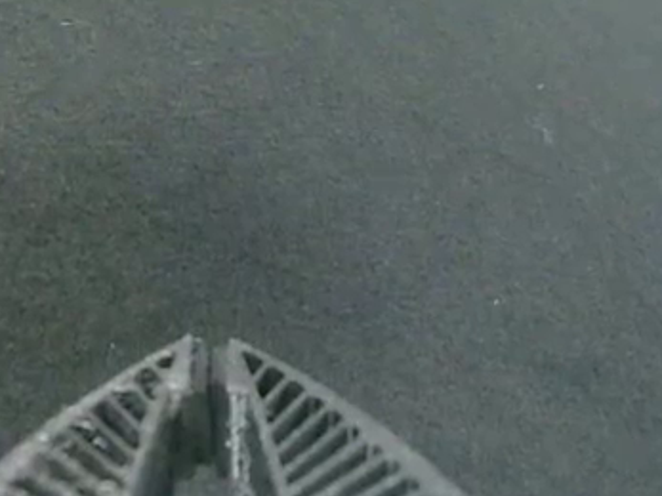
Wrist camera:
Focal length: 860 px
Between the surface at (527, 115) and the surface at (142, 317), the distance is 184mm.
The surface at (390, 176) and the surface at (586, 264) are 73mm apart.
The camera sees the surface at (527, 115) at a depth of 346mm.
When the surface at (273, 275) and the surface at (586, 264) are compared by distance to the camera, the closer is the surface at (273, 275).
The range from the camera to the surface at (565, 327) is 281mm.
Seen from the camera, the surface at (142, 317) lies at a depth of 236mm.
The actual distance between the surface at (481, 268) and the surface at (273, 275) is close to 71mm.
The camera is separated from the surface at (390, 176) by 301mm.
